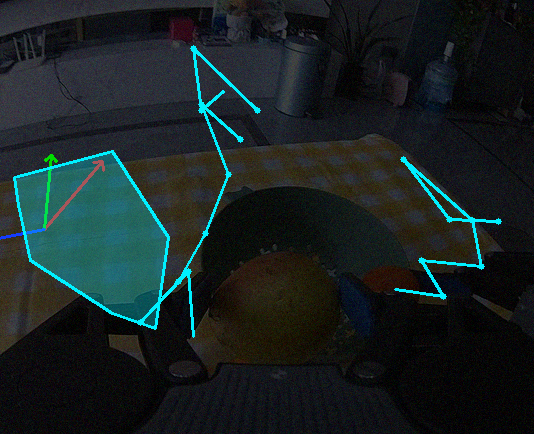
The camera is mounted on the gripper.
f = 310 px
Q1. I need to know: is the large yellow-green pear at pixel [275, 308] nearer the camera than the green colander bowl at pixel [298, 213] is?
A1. Yes.

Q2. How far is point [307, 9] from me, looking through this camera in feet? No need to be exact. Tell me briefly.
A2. It's 5ft away.

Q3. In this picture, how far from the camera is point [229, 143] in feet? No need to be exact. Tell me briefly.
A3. 4ft, roughly.

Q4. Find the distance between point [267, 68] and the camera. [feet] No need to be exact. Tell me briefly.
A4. That's 5ft.

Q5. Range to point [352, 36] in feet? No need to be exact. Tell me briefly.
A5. I'd estimate 6ft.

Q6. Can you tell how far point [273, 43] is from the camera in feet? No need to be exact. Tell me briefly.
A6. I'd say 5ft.

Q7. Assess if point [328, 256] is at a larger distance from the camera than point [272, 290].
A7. Yes.

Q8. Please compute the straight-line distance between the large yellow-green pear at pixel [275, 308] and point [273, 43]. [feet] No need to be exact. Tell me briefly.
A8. Approximately 6ft.

